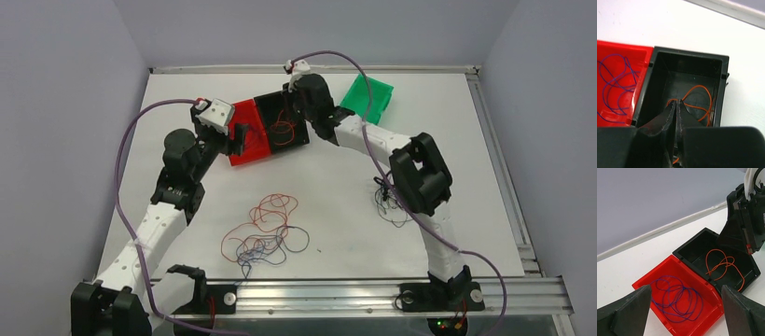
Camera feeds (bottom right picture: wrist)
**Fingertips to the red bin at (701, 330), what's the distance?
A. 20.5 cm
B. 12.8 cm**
A.

